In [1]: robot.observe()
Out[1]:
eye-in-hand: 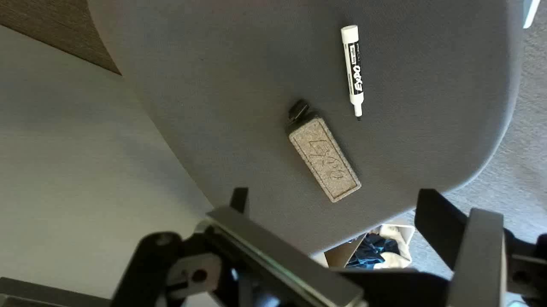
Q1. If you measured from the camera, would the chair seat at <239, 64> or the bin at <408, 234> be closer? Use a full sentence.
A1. Of the two, the chair seat at <239, 64> and the bin at <408, 234>, the one nearest the camera is the chair seat.

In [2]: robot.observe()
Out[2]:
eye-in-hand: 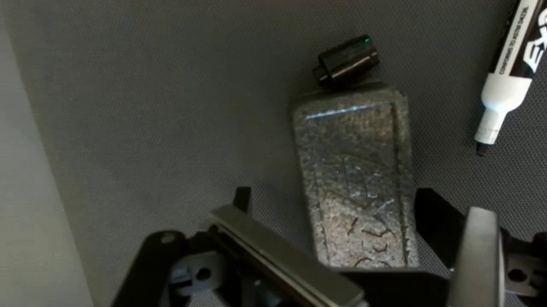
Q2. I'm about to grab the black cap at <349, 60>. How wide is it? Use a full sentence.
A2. For the black cap at <349, 60>, the width is 0.017 metres.

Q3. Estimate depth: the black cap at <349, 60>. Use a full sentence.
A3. The black cap at <349, 60> has a depth from the camera of 0.144 metres.

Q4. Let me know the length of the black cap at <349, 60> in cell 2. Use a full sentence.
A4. The length of the black cap at <349, 60> in cell 2 is about 0.030 metres.

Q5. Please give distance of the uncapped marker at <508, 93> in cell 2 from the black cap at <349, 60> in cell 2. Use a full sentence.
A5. distance from the uncapped marker at <508, 93> in cell 2 to the black cap at <349, 60> in cell 2 is roughly 0.072 metres

